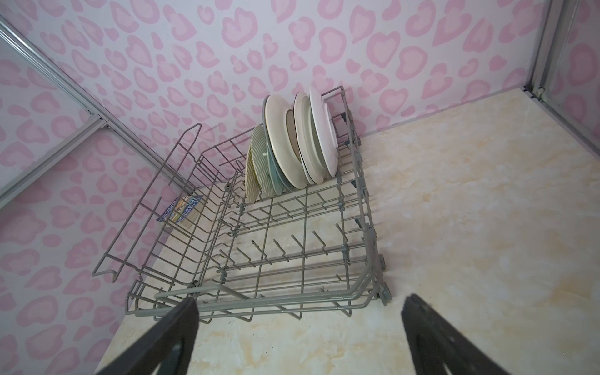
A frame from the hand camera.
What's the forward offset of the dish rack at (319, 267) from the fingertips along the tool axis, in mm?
252 millimetres along the approach axis.

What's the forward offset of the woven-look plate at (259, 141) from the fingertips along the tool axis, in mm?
424 millimetres along the approach axis.

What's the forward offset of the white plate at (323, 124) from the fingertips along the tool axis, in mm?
359 millimetres along the approach axis.

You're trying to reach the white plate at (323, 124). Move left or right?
I'm going with right.

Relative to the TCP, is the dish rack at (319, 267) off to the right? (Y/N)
Y

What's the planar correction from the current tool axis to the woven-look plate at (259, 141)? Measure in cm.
It's 8.5 centimetres left and 4.1 centimetres down in the gripper's frame.

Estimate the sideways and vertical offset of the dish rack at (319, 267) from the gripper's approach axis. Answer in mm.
Aligning the claw with the dish rack at (319, 267) in the end effector's frame takes 47 millimetres right and 239 millimetres down.

